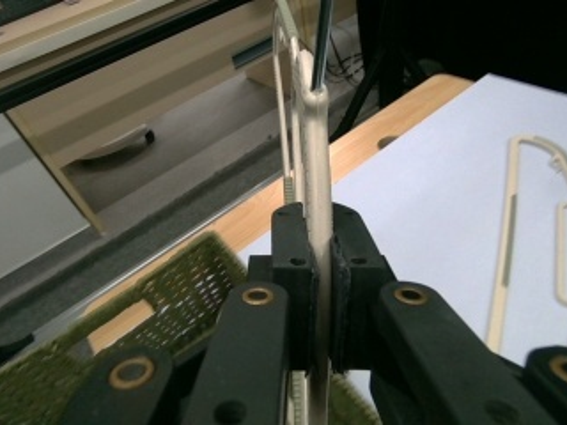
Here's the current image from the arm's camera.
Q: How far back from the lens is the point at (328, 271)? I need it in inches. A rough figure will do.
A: Roughly 4 in
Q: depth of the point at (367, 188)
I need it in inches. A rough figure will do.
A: Roughly 22 in
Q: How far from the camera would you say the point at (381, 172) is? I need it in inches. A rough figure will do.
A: Roughly 23 in
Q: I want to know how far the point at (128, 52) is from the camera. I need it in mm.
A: Roughly 969 mm
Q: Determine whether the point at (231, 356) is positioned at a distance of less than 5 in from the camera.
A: Yep
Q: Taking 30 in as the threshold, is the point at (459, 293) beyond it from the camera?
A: Nope
